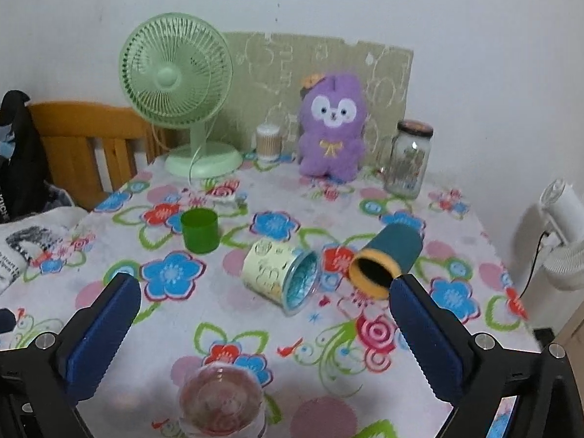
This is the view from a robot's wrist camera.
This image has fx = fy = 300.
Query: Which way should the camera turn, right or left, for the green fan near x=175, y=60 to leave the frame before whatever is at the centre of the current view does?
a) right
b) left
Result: a)
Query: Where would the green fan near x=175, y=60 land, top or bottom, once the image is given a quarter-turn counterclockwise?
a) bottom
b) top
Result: a)
